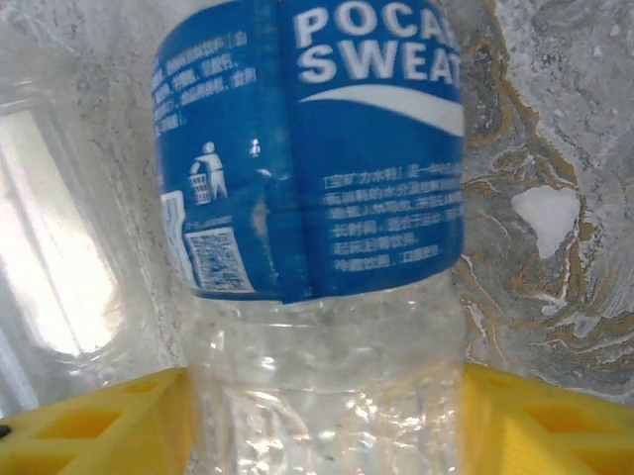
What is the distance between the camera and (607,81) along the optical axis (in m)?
0.109

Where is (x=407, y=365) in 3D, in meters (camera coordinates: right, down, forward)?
(0.019, 0.027, 0.080)

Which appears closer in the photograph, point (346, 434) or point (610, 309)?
point (346, 434)

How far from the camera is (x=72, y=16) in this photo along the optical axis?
0.385ft

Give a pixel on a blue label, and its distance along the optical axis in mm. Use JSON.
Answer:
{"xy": [312, 148], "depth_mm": 57}

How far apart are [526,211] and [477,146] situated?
0.024m

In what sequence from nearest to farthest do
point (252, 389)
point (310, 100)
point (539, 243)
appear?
point (310, 100)
point (252, 389)
point (539, 243)

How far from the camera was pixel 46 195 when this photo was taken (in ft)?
0.410

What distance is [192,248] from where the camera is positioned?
6.6cm

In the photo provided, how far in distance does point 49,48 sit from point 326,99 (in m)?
0.112

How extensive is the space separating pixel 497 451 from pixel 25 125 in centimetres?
15.6

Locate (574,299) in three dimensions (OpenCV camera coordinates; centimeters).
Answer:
(7.9, 1.9, 11.8)

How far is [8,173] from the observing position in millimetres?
125

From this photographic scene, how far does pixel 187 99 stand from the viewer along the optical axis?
0.061 metres

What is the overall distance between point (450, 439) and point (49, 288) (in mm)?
131

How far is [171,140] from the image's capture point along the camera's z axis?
64 mm

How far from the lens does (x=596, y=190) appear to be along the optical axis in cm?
11.3
